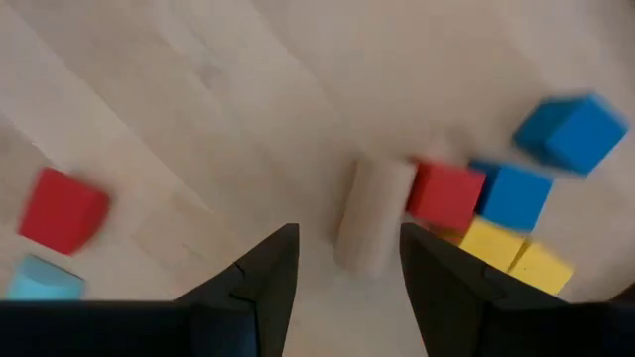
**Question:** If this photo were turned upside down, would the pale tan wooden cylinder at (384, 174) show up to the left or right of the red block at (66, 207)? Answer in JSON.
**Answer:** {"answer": "left"}

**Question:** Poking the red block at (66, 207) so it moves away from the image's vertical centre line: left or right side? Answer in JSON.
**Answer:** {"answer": "right"}

